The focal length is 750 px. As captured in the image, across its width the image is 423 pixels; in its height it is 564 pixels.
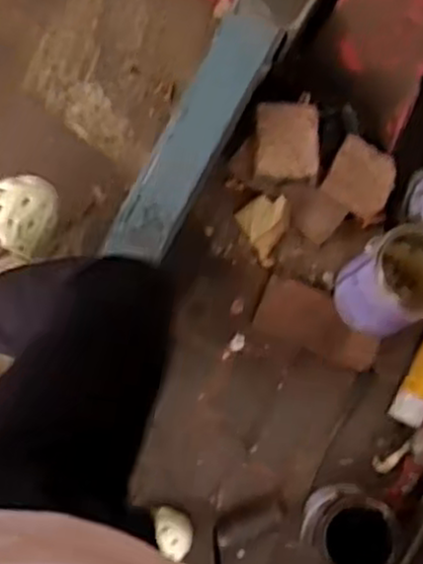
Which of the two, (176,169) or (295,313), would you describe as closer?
(176,169)

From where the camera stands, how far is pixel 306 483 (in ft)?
4.508

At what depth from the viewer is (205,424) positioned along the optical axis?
1.363 metres

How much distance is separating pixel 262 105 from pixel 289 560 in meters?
0.816

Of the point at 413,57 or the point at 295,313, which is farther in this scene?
the point at 295,313

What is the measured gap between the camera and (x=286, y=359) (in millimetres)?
1376

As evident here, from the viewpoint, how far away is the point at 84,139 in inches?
52.76

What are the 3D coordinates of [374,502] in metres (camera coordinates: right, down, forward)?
(0.285, 0.386, 1.287)

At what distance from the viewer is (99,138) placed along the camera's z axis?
1340mm

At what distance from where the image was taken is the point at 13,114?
1.342 meters

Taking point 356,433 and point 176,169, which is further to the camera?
point 356,433

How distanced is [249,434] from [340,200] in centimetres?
46.2

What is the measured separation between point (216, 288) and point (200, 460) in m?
0.316

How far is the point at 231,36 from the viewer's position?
3.808 ft

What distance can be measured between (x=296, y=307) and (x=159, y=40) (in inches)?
20.55

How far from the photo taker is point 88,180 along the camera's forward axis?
1338 millimetres

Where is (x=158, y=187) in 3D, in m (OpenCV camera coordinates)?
(-0.084, -0.149, 1.221)

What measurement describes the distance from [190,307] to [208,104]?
0.361 m

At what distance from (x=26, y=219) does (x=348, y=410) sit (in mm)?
658

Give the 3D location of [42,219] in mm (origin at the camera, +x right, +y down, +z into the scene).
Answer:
(-254, -92, 1149)

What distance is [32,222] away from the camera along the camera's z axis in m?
1.138
